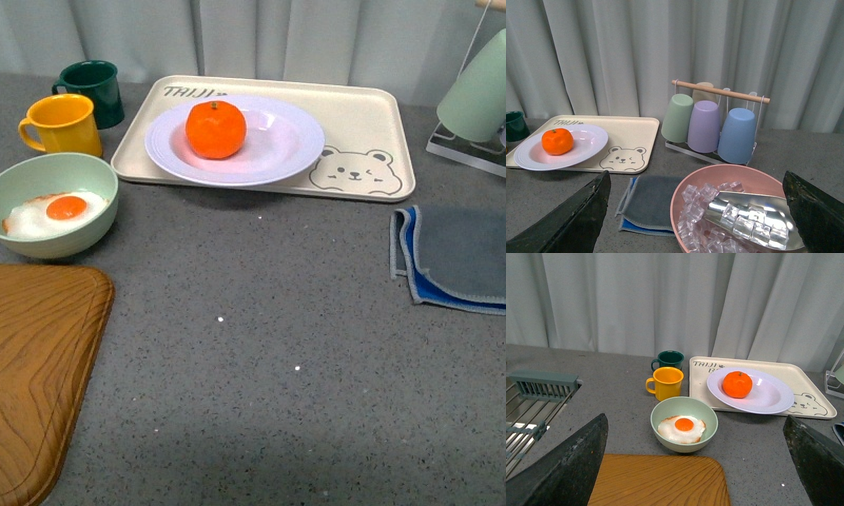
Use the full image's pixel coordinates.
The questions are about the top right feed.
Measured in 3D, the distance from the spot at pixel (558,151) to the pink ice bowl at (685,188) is 0.378 meters.
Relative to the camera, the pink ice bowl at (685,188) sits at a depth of 0.355 meters.
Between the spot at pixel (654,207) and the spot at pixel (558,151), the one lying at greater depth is the spot at pixel (558,151).
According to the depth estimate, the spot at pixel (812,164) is 0.539 meters from the camera.
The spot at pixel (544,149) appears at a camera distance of 0.540 meters.
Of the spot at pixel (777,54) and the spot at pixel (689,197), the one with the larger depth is the spot at pixel (777,54).
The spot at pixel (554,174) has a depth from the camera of 0.511 meters.
